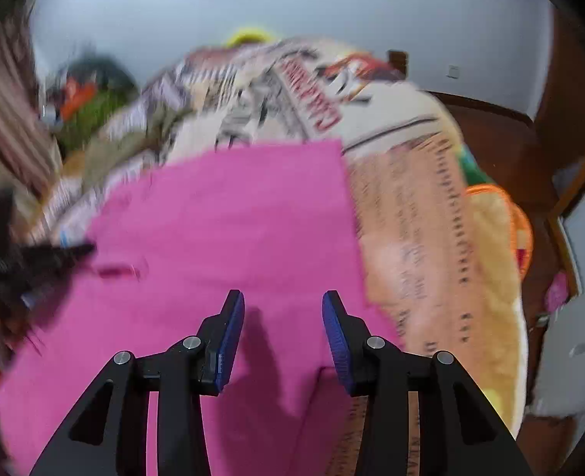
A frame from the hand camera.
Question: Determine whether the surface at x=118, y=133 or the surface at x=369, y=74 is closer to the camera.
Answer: surface at x=369, y=74

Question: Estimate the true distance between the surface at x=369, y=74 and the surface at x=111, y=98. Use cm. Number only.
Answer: 173.3

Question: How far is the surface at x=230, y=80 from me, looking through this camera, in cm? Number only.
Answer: 43.9

